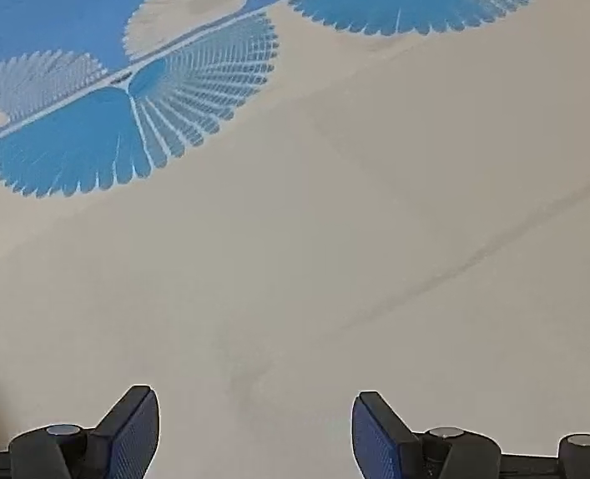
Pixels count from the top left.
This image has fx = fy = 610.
the bed sheet near (429,214) further from lens than the surface at (210,475)
Options: Yes | No
Yes
Which has the larger depth value, the surface at (482,289) or the surface at (371,143)?
Options: the surface at (371,143) | the surface at (482,289)
the surface at (371,143)
how far away is the surface at (548,263) from the camera in this shot
Options: 0.298m | 0.543m
0.298m
Tell me the distance from the viewpoint to the surface at (420,137).
Options: 0.084m | 0.377m | 0.178m | 0.040m
0.377m
How far apart are the surface at (371,143) and the bed sheet near (429,214) in real space, point to point?
Options: 0.036m | 0.070m
0.070m
i need the depth for the surface at (181,128)
Options: 0.291m | 0.434m
0.434m
What's the distance between the surface at (482,289) and the surface at (210,475)?
Options: 0.074m | 0.328m | 0.155m | 0.035m
0.155m
Need depth of the surface at (542,395) from the camera.
Options: 0.254m | 0.123m | 0.524m
0.254m
